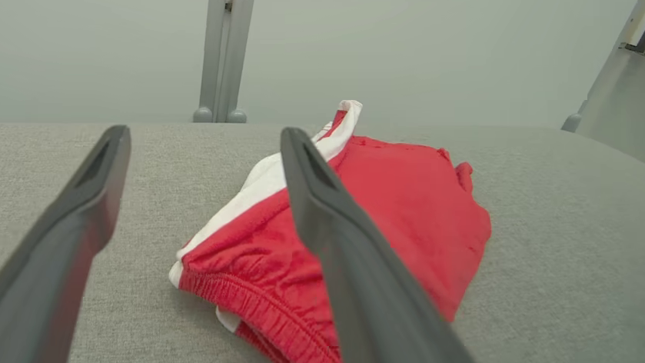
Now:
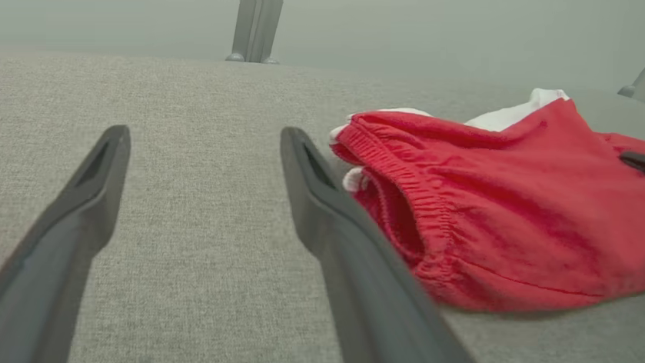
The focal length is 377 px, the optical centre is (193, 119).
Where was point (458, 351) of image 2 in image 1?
on the gripper
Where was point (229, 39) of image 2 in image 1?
[195, 94]
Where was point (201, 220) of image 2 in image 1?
[162, 302]
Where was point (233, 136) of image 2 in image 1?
[194, 207]
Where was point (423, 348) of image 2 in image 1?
on the gripper
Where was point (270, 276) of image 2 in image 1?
[229, 358]
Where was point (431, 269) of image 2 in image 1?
hidden
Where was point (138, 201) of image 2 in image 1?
[100, 286]
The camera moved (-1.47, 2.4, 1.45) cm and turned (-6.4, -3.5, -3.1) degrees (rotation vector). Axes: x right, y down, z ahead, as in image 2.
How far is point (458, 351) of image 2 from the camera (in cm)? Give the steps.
Match in image 1: it moves with the camera, so can't triangulate
Depth ≈ 5.3 cm
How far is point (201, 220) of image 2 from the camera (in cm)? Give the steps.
Match in image 1: (162, 302)
Lens distortion: small
Without the rotation = (162, 302) rotated by (6.4, 3.5, 3.1) degrees = (178, 251)
Shift in y = 251 - 220 = 31 px
Pixels from centre = 251 - 119 = 132 px
Depth = (focal length * move down - pixels from centre * move ahead) / shift = (377 * 2.4 - 132 * 1.45) / 31 = (904.8 - 191.4) / 31 = 713.4 / 31 = 23.0 cm
